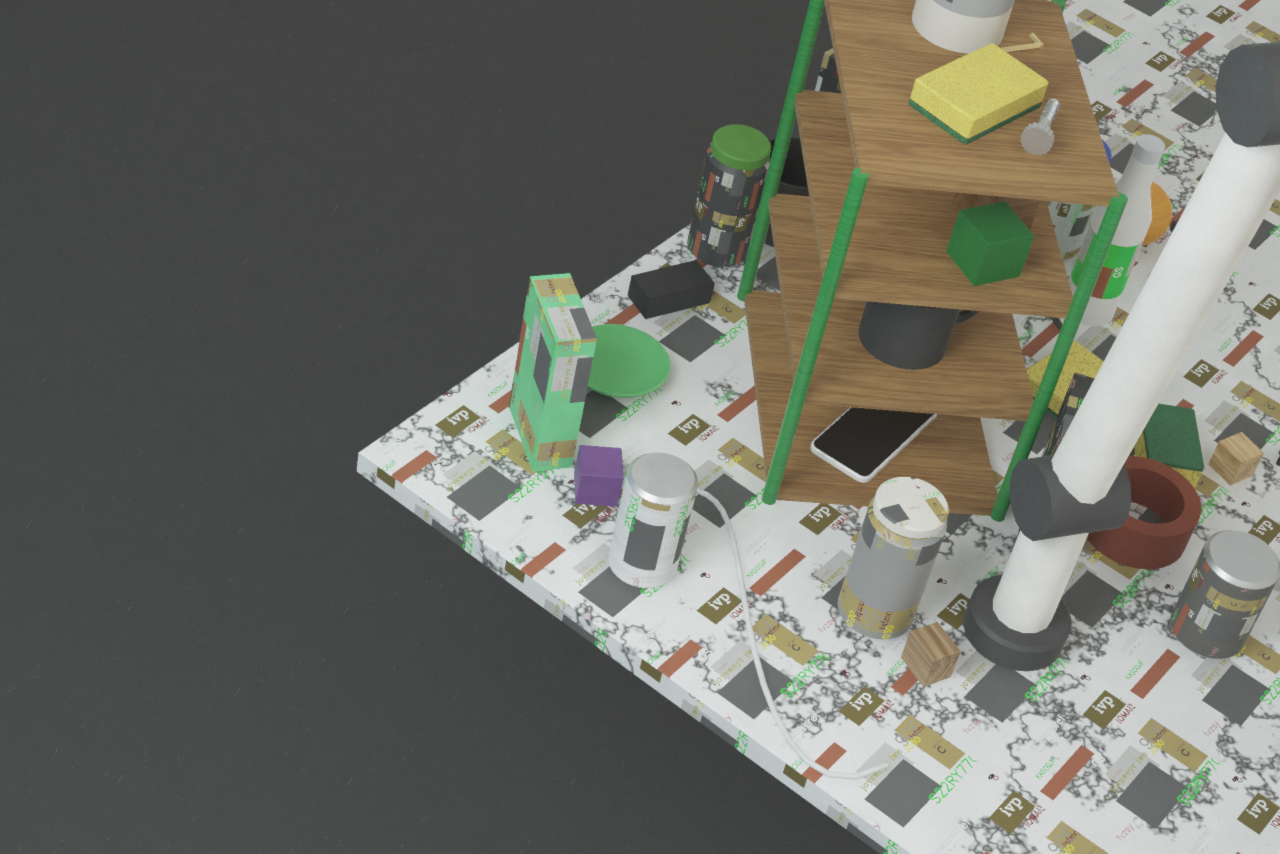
The distance from the camera to the hex key at (1027, 46) comes out to 2.19 m.
When the bolt at (1041, 131) and the sponge at (1173, 441) are compared by camera distance, the farther is the sponge.
From where the picture was taken, the point at (606, 481) is about 2.23 m away.
From the viewpoint of this photo, the point at (1192, 647) is 2.23 m away.
The box at (551, 371) lies at roughly 2.18 m from the camera.
The camera is separated from the point at (791, 396) by 2.19 m.
The camera is separated from the point at (1011, 593) by 2.15 m.
Between the point at (53, 795) and the point at (148, 386), the one that lies farther from the camera is the point at (148, 386).
